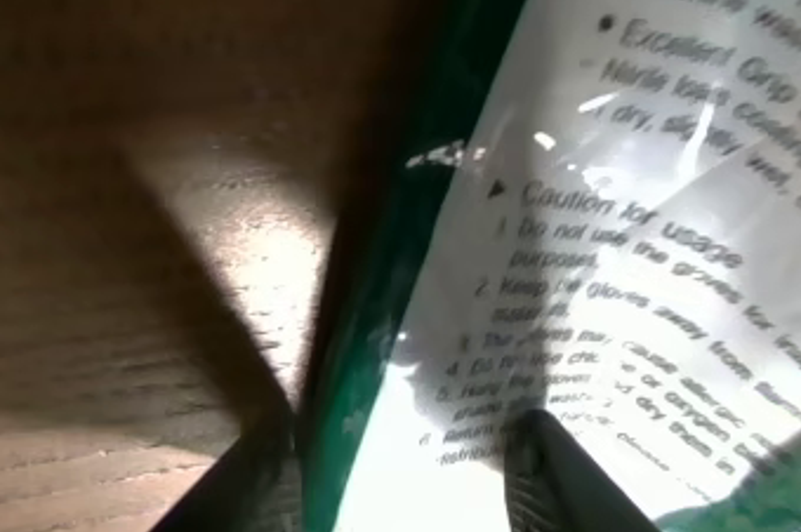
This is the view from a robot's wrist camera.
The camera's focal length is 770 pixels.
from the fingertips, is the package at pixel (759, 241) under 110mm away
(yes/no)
Yes

